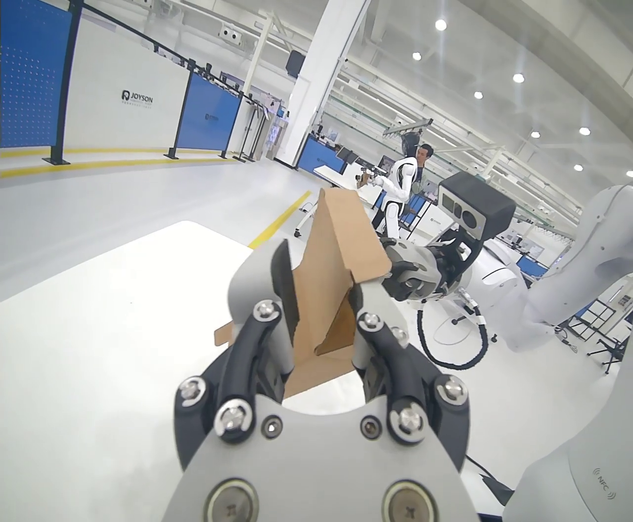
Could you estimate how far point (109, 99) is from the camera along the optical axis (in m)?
1.895

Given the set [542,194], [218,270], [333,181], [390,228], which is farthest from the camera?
[542,194]

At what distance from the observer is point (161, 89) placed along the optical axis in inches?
90.51

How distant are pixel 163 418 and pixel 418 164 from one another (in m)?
2.869

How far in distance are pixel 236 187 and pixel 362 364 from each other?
3.497m

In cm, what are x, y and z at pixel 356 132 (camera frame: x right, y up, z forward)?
(86.7, 328.7, 596.3)

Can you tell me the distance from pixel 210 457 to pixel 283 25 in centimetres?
677.9

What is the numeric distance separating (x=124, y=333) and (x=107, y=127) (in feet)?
8.966

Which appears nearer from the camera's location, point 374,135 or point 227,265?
point 227,265

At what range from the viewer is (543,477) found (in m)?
0.311

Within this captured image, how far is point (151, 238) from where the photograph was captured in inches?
21.50

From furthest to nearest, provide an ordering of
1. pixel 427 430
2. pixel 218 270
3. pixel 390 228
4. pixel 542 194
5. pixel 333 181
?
pixel 542 194 > pixel 390 228 > pixel 333 181 > pixel 218 270 > pixel 427 430

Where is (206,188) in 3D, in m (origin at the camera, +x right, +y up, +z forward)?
(-1.357, 0.847, 2.714)

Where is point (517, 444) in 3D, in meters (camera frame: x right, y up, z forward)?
(1.344, -1.271, 1.490)

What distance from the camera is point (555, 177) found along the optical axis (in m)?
5.191

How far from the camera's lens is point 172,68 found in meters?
2.270

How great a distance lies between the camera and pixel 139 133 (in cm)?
235.0

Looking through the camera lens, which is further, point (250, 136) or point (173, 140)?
point (250, 136)

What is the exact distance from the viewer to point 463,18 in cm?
363.8

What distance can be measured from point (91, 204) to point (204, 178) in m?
1.536

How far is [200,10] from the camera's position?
4.438m

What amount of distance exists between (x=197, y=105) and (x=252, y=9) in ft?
12.018
